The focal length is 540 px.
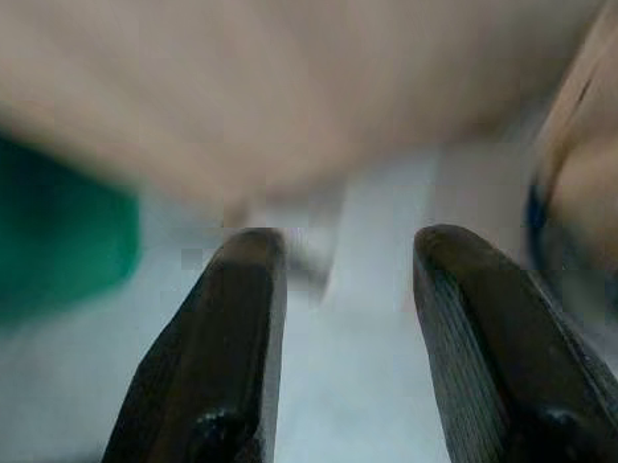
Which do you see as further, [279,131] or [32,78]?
[279,131]

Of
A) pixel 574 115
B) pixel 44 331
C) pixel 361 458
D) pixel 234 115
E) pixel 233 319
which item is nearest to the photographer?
pixel 233 319

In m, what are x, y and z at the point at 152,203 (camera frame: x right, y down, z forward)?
(-0.247, -0.046, 0.857)

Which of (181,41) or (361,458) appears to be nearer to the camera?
(181,41)

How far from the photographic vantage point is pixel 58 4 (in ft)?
1.013

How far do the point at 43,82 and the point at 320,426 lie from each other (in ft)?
1.644

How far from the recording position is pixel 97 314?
845 millimetres

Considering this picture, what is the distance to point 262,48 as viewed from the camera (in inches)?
15.58

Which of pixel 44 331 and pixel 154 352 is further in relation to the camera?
pixel 44 331

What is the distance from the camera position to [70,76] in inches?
14.45

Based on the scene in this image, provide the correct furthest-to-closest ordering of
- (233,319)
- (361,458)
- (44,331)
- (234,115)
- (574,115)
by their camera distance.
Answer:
(44,331), (361,458), (234,115), (574,115), (233,319)

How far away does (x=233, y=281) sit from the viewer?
74mm

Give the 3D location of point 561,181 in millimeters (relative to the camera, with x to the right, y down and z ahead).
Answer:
(165, -33, 349)

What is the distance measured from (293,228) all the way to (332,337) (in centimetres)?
16.4

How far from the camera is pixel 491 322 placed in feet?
0.217

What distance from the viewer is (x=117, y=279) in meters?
0.828

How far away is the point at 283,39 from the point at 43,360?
27.37 inches

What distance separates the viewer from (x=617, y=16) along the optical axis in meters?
0.335

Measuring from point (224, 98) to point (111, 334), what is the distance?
524mm

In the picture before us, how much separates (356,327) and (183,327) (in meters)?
0.639

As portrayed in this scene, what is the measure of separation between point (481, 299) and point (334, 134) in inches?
20.08

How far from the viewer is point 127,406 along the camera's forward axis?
0.209 ft

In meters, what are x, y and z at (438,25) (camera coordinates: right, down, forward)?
(0.105, -0.167, 0.427)
